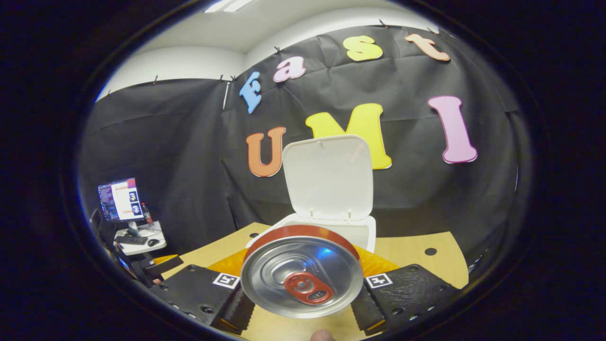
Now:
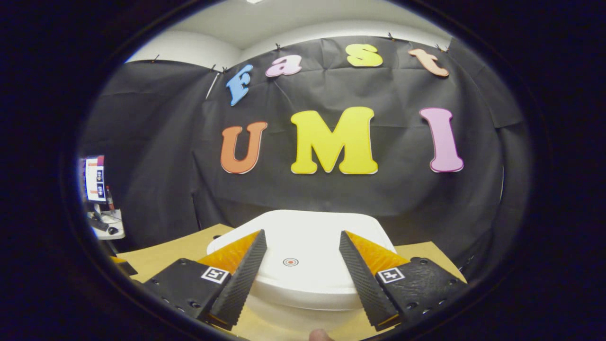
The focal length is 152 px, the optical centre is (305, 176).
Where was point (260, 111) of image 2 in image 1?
[276, 116]
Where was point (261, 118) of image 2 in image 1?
[279, 123]
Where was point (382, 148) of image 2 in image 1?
[395, 142]
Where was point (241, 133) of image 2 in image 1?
[263, 139]
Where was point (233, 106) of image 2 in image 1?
[251, 114]
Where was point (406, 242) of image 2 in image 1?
[424, 232]
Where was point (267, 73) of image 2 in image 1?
[274, 78]
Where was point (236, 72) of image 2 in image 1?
[246, 80]
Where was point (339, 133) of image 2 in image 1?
[351, 132]
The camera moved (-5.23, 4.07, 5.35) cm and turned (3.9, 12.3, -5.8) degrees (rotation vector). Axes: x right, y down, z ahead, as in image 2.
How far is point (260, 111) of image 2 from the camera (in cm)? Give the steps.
In image 1: (276, 116)
Lens distortion: too large to triangulate
Depth ~ 70.0 cm
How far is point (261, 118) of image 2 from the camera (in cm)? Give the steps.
In image 1: (279, 123)
Lens distortion: too large to triangulate
Depth ~ 69.4 cm
